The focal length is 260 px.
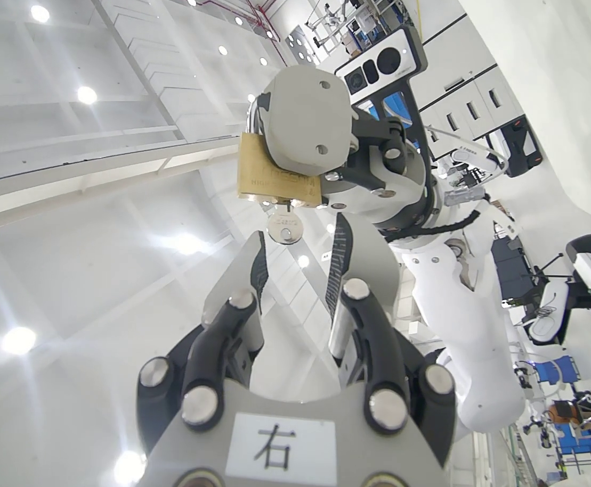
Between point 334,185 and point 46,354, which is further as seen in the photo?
point 46,354

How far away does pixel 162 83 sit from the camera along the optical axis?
340.4 centimetres

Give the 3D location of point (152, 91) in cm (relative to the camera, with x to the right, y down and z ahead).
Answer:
(-200.2, -214.6, 331.4)

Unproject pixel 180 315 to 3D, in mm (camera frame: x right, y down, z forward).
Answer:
(-1229, 767, 2703)

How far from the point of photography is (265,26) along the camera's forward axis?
17.902 feet

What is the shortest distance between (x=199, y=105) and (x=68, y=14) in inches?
76.19

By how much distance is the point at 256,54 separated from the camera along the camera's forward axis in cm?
521.5

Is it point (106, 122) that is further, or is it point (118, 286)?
point (106, 122)

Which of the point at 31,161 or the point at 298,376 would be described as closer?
the point at 31,161

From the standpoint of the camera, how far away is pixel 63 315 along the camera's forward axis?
196.2cm

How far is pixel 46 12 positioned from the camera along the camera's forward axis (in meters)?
2.442

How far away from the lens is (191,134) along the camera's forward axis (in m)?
3.575

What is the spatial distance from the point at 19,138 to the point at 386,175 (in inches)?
137.30

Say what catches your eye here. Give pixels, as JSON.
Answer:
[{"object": "lock", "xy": [275, 174]}]

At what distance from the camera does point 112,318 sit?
7.297ft

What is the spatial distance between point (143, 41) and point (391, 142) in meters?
4.813

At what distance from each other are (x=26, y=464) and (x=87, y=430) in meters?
0.430

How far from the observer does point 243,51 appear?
5.041 m
